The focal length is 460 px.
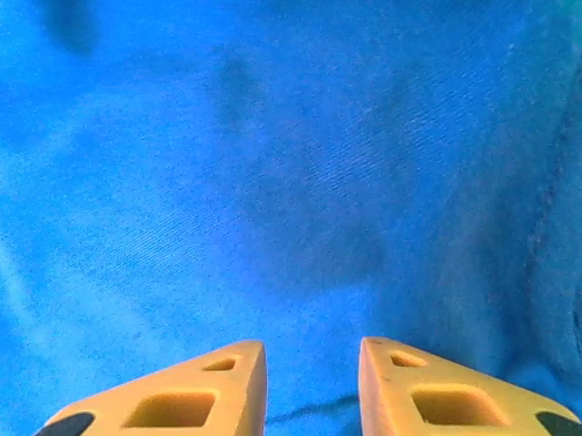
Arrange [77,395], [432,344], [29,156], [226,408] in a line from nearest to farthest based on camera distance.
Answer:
[226,408], [432,344], [29,156], [77,395]

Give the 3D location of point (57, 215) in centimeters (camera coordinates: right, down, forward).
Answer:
(-6.3, -0.1, 12.6)

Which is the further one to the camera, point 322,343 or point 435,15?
point 322,343

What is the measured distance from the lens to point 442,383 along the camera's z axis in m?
0.073

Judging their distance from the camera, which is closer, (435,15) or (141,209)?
(435,15)

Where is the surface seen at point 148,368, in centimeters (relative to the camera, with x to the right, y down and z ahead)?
(-4.1, 4.3, 13.6)

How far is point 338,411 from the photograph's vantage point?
0.117 meters

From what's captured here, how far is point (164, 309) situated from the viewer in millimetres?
126

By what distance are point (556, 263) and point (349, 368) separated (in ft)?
0.171

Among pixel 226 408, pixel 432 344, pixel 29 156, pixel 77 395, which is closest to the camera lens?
pixel 226 408

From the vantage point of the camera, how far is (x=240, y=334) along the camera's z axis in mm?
119

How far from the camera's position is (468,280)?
9.1cm

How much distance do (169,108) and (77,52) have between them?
0.024 meters

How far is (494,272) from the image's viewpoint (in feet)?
0.292

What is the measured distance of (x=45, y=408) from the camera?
162 millimetres

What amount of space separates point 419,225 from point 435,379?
30mm

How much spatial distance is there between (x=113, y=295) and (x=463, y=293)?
92mm

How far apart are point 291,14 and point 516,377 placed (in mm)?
85

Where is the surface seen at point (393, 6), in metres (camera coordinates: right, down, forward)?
(0.018, -0.036, 0.077)

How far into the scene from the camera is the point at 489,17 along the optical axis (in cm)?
7.2

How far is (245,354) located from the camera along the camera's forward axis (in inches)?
3.32

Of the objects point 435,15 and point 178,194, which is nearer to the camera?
point 435,15

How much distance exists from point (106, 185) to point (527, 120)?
0.095m
